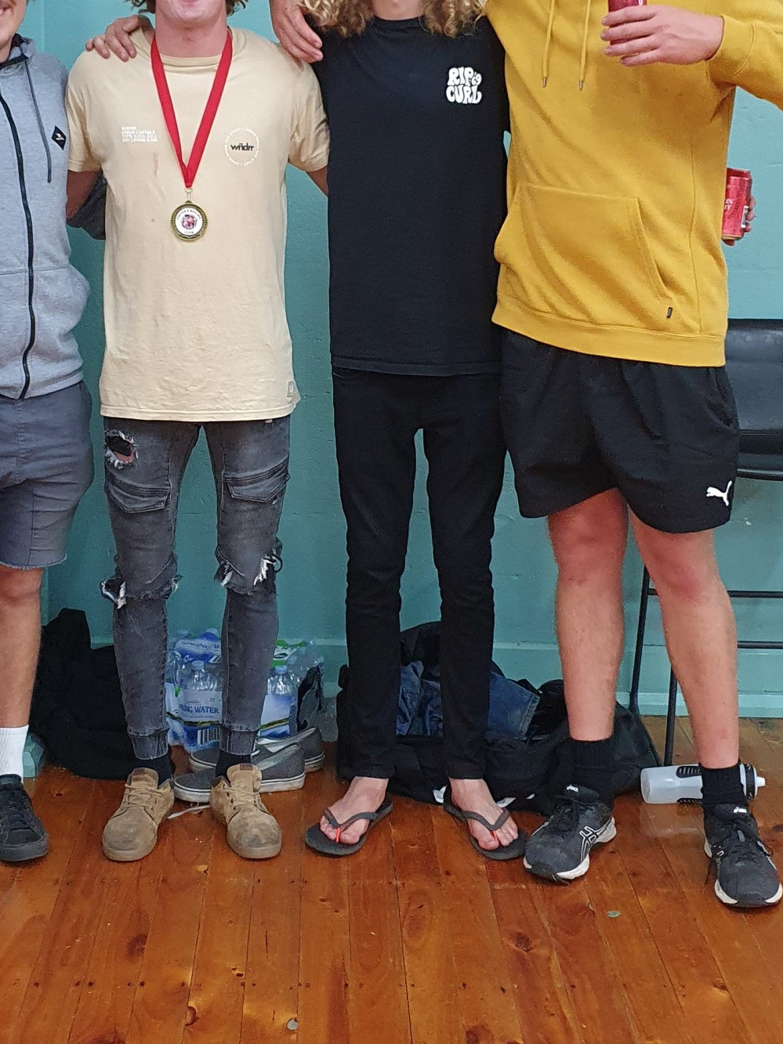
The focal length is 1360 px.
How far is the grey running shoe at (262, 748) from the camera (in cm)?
288.5
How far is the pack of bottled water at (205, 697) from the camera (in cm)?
296.5
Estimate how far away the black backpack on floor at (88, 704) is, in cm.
290.2
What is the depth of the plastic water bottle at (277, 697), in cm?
288.3
